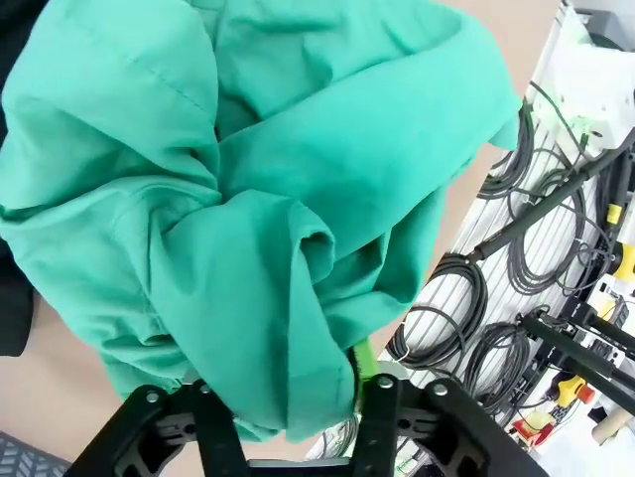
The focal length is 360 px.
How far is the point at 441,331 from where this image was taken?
52.4cm

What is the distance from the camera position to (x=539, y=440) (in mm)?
617

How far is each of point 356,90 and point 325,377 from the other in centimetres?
8.4

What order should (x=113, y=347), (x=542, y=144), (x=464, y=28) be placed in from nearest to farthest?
(x=464, y=28)
(x=113, y=347)
(x=542, y=144)

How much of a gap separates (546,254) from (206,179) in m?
0.64

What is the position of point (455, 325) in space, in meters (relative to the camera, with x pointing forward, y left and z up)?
(0.504, -0.204, -0.124)

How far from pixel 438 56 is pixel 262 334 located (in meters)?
0.10

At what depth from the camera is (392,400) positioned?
0.316ft

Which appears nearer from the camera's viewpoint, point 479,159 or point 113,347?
point 113,347

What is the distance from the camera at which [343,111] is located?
0.10 meters

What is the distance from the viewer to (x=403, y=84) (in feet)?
0.33

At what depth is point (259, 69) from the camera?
0.12m

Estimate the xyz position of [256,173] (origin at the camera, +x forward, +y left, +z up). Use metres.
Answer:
(0.114, 0.020, 0.022)

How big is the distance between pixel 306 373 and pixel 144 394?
50 millimetres

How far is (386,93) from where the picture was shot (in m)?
0.10

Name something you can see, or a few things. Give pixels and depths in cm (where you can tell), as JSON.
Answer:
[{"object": "green garment", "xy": [249, 199]}, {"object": "black garment", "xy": [12, 318], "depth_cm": 15.8}]

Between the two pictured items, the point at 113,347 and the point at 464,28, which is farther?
the point at 113,347

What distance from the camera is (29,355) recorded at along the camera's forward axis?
19.8 cm
